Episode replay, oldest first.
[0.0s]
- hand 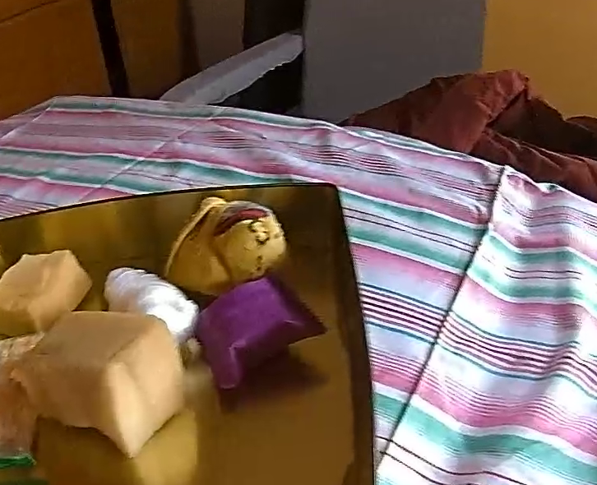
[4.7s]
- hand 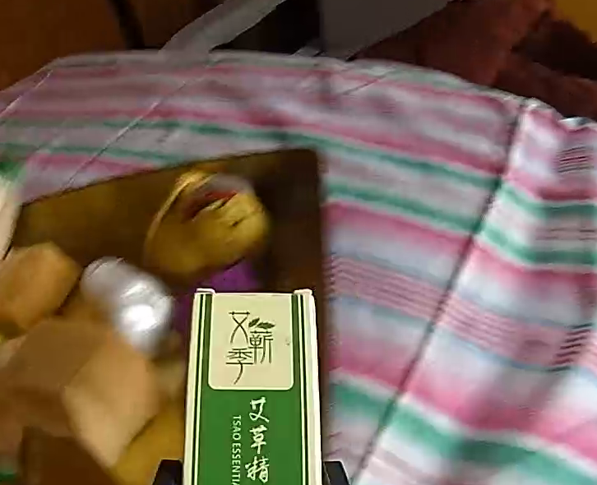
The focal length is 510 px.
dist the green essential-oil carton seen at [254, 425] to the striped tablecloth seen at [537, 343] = 18.7 centimeters.
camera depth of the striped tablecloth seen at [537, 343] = 23.6 centimeters.
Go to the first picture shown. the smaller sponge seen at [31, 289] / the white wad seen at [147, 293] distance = 9.0 centimeters.
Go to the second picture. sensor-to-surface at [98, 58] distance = 68.8 centimeters.
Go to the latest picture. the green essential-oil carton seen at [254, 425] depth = 10.4 centimeters.
